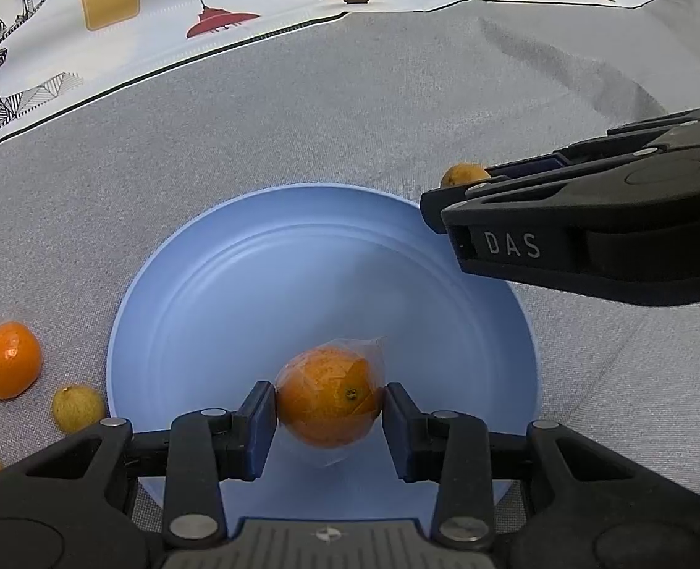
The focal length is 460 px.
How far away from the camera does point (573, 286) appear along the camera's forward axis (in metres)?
0.091

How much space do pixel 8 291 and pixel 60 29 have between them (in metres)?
0.296

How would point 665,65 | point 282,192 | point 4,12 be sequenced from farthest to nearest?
1. point 665,65
2. point 4,12
3. point 282,192

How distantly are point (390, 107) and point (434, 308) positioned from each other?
18.3 cm

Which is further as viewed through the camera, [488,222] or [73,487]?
[488,222]

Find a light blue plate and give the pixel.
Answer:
(231,288)

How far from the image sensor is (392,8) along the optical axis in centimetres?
44.6

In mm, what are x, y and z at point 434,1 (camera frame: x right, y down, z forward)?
(108, -351, 487)

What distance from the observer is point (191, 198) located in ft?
0.905

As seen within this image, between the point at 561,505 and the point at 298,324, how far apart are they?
7.08 inches

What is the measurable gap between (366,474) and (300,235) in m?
0.134

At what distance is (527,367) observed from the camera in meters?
0.208

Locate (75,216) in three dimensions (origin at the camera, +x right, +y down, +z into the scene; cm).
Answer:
(-17.8, -4.4, 25.8)

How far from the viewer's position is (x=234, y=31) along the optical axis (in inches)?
15.54

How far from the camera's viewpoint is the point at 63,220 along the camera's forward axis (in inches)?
10.03

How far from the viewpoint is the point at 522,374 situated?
0.691 ft

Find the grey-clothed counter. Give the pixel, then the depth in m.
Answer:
(281,116), 0.326 m

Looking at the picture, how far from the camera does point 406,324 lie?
0.239 metres

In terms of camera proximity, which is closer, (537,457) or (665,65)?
(537,457)
